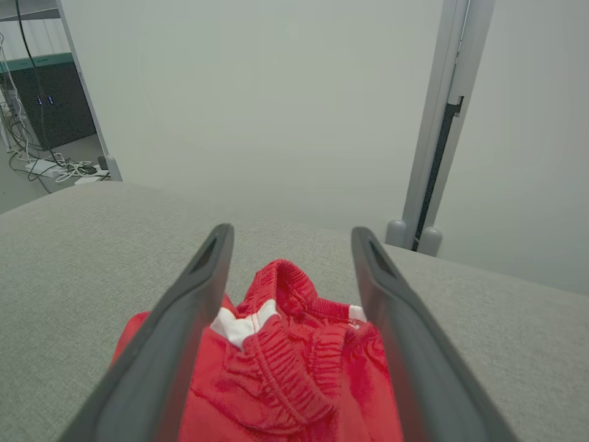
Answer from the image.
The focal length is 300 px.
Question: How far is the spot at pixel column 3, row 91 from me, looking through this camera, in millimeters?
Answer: The camera is separated from the spot at pixel column 3, row 91 by 1585 mm.

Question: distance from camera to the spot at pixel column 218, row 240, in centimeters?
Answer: The spot at pixel column 218, row 240 is at a depth of 9.7 cm.

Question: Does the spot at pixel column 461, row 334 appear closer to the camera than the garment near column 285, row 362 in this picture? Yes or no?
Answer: no

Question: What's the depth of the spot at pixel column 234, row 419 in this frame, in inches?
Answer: Looking through the camera, the spot at pixel column 234, row 419 is about 5.4 in away.

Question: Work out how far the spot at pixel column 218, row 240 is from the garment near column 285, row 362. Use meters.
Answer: The spot at pixel column 218, row 240 and the garment near column 285, row 362 are 0.079 m apart.

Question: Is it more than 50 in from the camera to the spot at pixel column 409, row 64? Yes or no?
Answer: no

